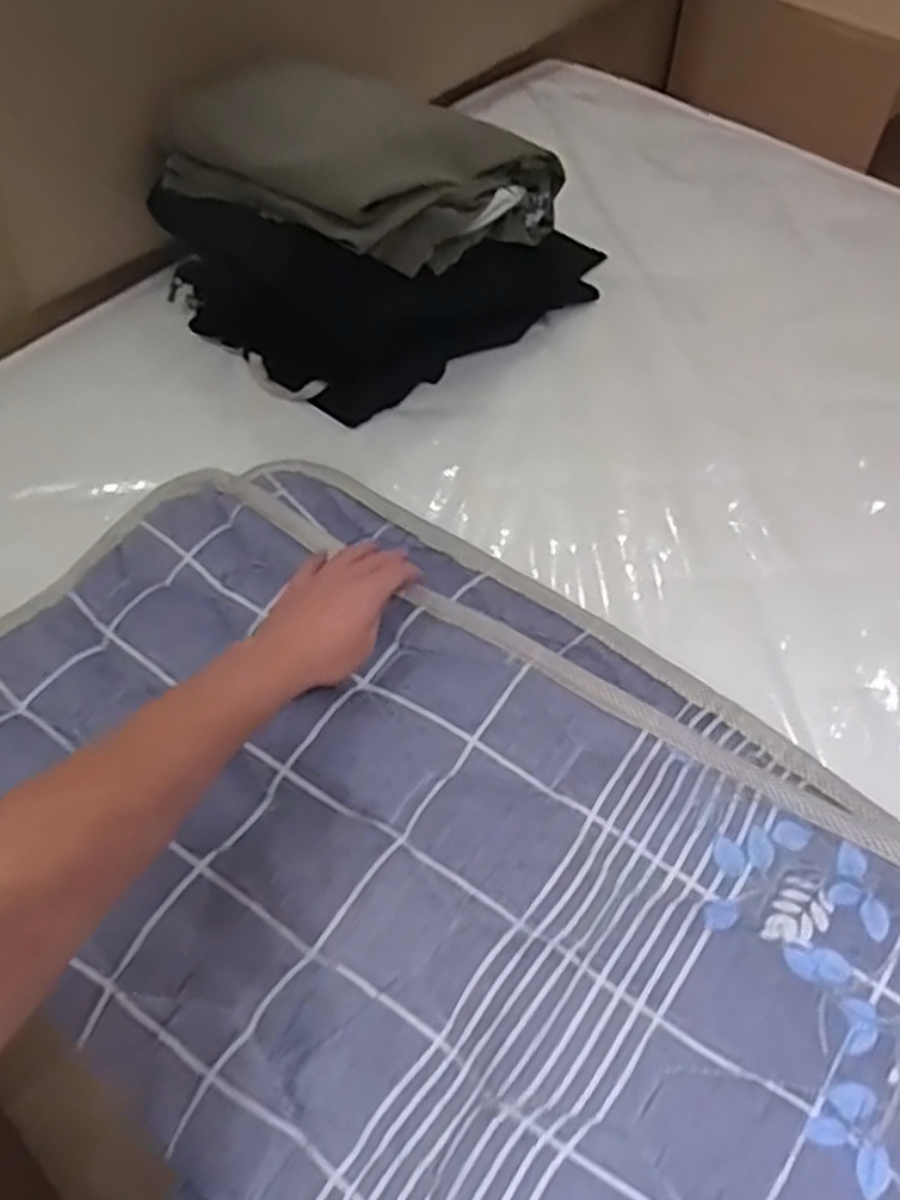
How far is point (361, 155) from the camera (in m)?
0.719
